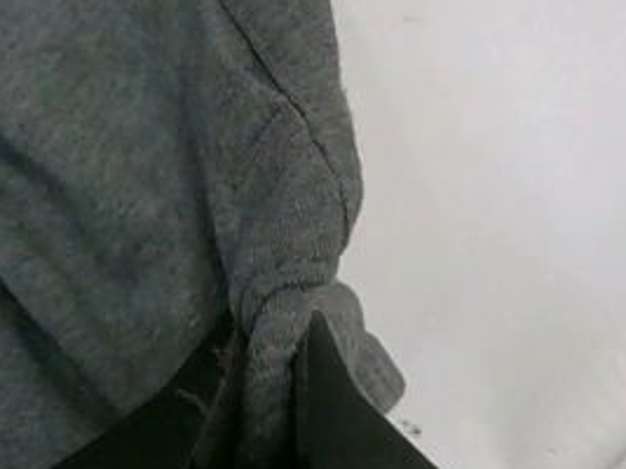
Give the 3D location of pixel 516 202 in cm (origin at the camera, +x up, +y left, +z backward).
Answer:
(1.3, -8.3, -37.3)

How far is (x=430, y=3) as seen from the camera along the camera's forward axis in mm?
347

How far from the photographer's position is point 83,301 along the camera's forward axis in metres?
0.209

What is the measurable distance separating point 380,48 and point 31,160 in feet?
0.548

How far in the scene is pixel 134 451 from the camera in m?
0.088

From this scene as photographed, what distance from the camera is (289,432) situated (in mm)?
98

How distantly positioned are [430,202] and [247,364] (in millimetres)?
243

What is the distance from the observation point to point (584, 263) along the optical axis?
39.2 cm

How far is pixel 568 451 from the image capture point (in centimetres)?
39.5

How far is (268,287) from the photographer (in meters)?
0.143

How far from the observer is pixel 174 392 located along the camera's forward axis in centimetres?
10.6

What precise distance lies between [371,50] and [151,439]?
26.4 cm

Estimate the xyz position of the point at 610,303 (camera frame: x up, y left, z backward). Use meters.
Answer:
(-0.030, -0.129, -0.400)

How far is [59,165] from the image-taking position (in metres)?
0.206

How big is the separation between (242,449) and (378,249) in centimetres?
24.5

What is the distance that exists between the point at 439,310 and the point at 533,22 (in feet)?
0.402

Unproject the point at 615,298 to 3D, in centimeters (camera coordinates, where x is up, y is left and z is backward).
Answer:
(-2.8, -13.2, -40.2)

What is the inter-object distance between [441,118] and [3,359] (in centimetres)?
19.9
